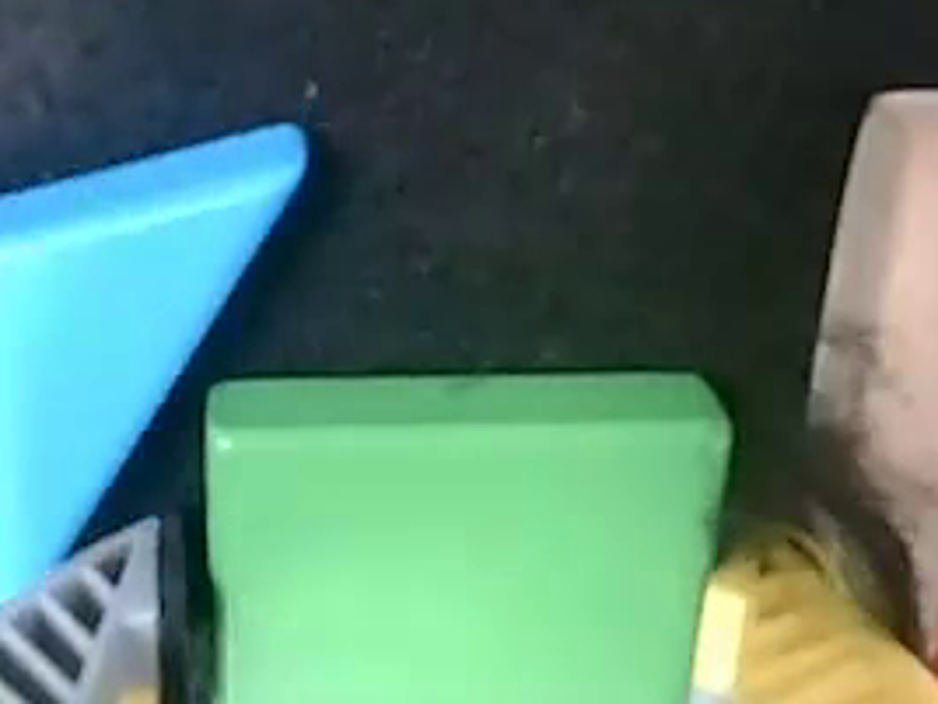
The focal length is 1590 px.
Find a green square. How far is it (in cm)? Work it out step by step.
Pixel: (456, 558)
Endpoints: (223, 608), (699, 601)
Span in pixels = √((699 − 223)² + (608 − 601)²) = 476 px
True span ≈ 3.4 cm
Depth = focal length × true span / span in pixels = 1590 × 3.4 / 476 = 11.4 cm
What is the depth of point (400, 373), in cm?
11.4
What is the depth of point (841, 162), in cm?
10.7
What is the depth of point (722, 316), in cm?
11.2
